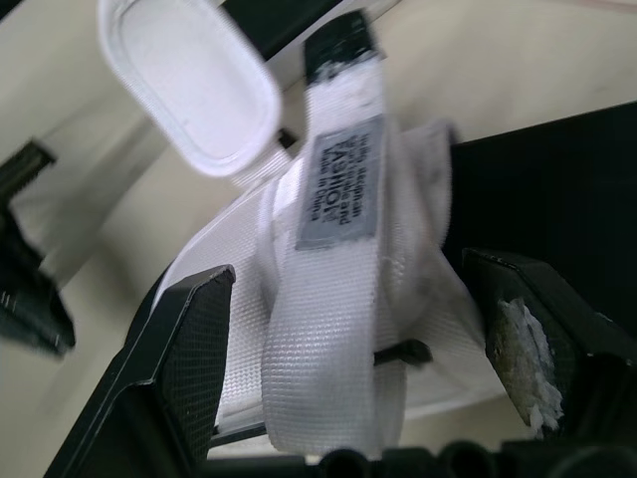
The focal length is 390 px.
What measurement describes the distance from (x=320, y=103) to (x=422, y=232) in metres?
0.05

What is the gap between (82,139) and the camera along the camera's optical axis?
0.29 m

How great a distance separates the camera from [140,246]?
0.22 m

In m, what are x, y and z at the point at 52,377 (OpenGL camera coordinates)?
(-0.140, -0.070, -0.201)

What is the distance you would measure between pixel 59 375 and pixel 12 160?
0.365 feet

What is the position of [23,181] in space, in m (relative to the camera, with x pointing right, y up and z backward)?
(-0.148, 0.031, -0.191)

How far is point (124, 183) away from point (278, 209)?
0.553 feet

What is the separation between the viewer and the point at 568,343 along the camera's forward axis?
6.1 centimetres

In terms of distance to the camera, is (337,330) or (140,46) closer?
(337,330)

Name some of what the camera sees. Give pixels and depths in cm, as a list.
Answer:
- white strap (334, 299): 7.7 cm

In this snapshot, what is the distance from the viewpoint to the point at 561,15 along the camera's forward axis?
0.18m

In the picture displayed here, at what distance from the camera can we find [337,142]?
0.326 feet

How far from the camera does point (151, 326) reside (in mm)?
69

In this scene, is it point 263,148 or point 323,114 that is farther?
point 263,148

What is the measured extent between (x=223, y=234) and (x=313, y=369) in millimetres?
82

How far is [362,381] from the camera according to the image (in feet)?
0.23

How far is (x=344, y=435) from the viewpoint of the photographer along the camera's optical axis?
0.07m

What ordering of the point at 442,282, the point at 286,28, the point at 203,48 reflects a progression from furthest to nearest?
1. the point at 286,28
2. the point at 203,48
3. the point at 442,282
